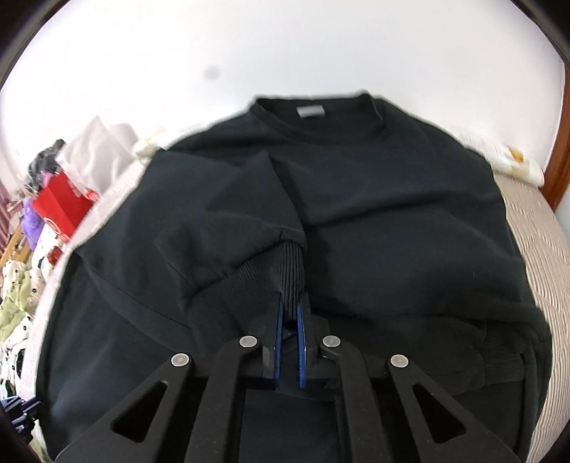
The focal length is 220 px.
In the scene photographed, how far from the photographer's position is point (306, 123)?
27.4cm

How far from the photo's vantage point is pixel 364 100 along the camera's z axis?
10.02 inches

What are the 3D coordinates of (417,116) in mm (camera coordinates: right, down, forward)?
(213, -209, 275)

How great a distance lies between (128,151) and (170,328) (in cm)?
50.1

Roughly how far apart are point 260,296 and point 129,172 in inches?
17.55

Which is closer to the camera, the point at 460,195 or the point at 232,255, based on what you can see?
the point at 232,255

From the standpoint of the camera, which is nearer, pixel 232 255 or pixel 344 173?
pixel 232 255

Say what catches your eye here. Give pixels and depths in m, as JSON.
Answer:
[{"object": "ribbed sleeve cuff", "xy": [290, 274], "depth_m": 0.124}]

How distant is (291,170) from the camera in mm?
220

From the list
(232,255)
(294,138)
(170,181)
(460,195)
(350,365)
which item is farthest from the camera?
(294,138)

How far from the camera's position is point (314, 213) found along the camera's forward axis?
18.2cm

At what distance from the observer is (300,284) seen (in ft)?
0.401

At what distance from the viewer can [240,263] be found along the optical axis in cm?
14.1

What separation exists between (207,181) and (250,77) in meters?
0.223

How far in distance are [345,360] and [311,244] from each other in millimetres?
108

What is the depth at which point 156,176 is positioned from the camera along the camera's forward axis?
25.5 cm

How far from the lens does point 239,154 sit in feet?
0.926

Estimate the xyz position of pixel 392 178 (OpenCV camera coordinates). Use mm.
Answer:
(107, -66, 203)
